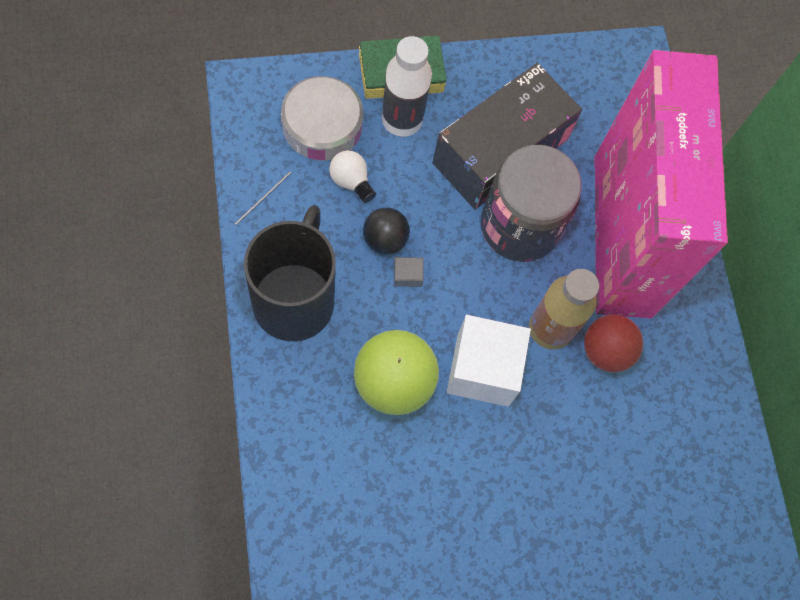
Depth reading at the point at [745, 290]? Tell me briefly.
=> About 149.2 centimetres.
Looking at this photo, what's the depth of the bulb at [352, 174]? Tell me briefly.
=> 102.2 centimetres from the camera.
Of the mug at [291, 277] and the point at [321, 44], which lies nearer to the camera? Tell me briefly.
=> The mug at [291, 277], by the look of it.
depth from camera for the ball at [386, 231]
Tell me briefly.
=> 99.1 centimetres, roughly.
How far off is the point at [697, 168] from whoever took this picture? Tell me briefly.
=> Roughly 85.6 centimetres.
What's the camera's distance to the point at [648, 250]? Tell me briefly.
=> The point at [648, 250] sits about 86.1 centimetres away.
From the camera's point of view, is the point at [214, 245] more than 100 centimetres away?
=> Yes.
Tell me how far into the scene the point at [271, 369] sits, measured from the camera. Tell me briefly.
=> 98.4 centimetres, roughly.
